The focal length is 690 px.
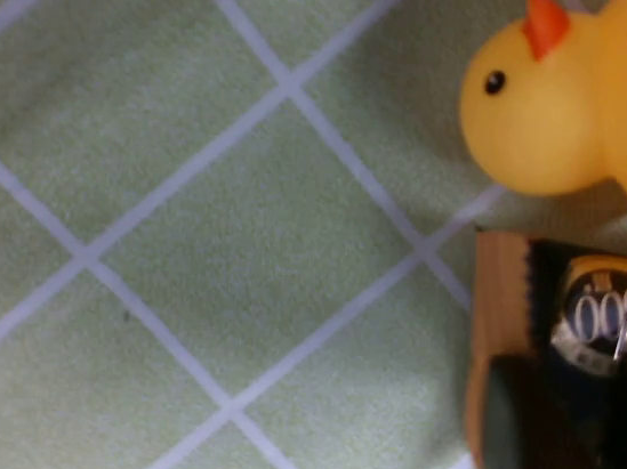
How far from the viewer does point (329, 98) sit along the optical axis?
130 mm

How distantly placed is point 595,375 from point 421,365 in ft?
0.118

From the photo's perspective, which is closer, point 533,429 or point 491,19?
point 533,429

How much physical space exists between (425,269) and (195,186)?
0.156 ft

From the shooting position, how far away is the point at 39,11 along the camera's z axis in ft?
0.406

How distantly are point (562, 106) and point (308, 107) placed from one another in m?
0.045

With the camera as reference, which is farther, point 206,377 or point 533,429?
point 206,377

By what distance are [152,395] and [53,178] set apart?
4.6cm

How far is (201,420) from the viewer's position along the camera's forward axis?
13.9 cm

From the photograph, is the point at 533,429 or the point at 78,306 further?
the point at 78,306

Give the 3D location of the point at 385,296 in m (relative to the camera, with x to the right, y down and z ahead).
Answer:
(0.014, 0.012, 0.136)

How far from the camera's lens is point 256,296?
0.135m

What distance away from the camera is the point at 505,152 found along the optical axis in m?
0.114

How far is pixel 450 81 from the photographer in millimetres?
131

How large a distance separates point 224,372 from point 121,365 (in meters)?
0.020

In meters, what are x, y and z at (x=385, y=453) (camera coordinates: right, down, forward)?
(0.015, 0.045, 0.142)

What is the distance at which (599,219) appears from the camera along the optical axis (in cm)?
13.6

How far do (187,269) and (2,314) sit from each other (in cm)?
3.6

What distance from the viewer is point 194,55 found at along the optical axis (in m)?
0.127

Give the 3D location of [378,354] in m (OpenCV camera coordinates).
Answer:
(0.013, 0.024, 0.138)

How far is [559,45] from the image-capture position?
107mm
